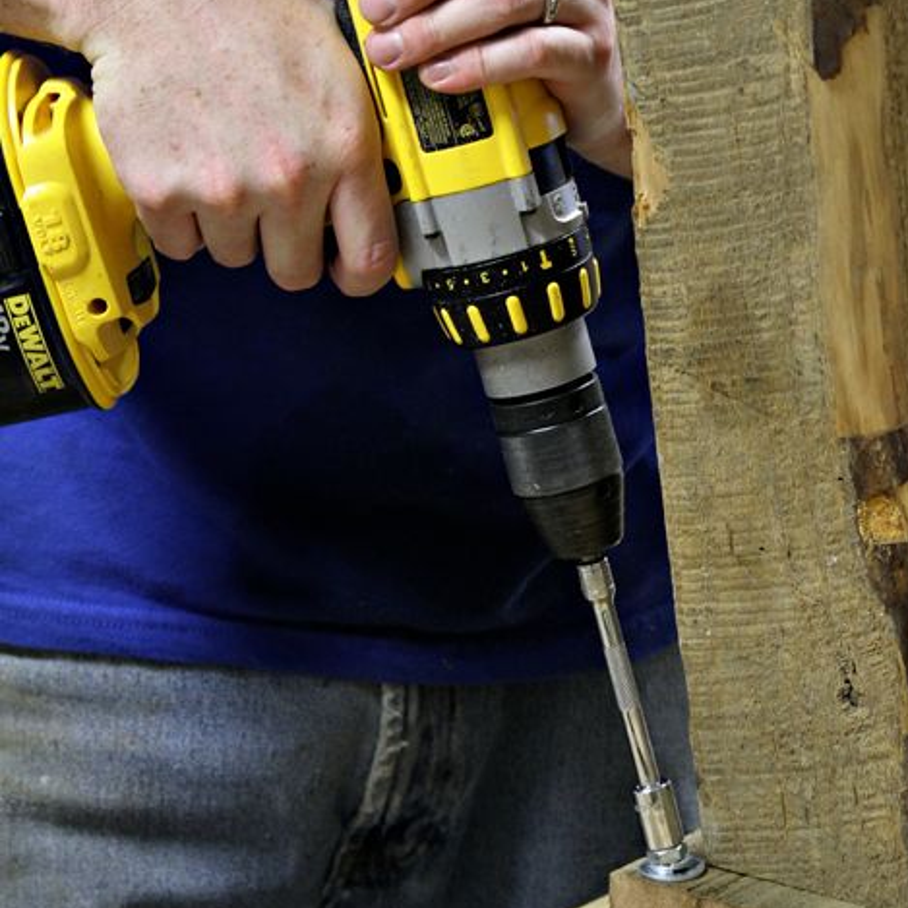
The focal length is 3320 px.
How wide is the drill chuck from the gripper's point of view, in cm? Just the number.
4.0

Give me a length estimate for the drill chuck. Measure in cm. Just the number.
6.1

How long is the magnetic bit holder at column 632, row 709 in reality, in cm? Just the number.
11.3

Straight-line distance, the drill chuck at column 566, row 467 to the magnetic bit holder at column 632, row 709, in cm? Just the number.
9.0

